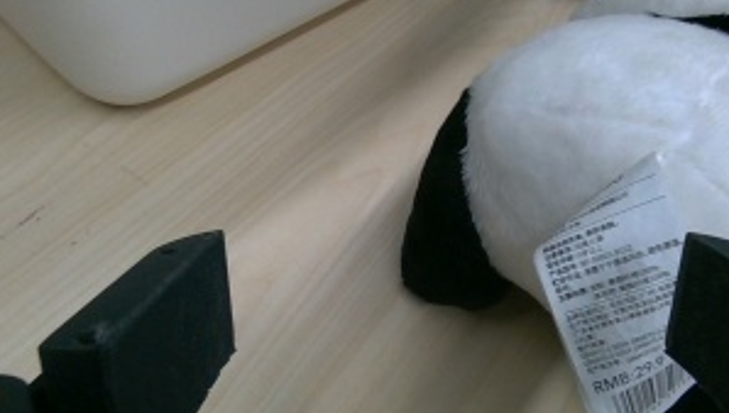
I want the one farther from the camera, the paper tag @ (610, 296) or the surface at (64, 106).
The surface at (64, 106).
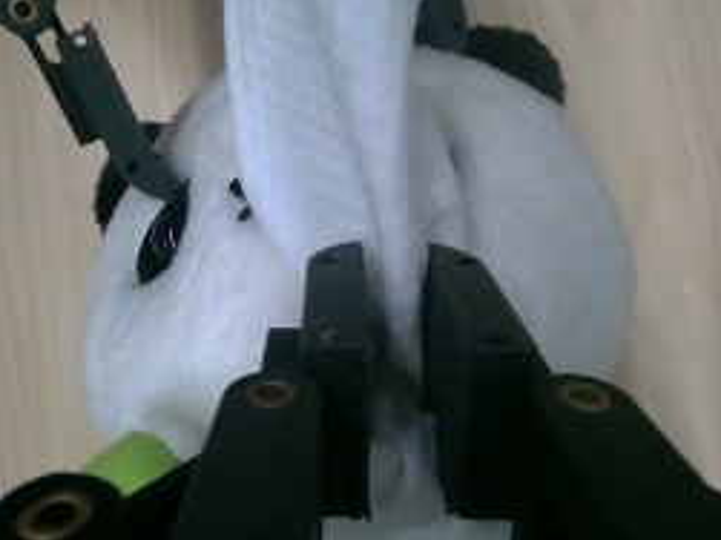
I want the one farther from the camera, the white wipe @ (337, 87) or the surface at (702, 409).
The surface at (702, 409).
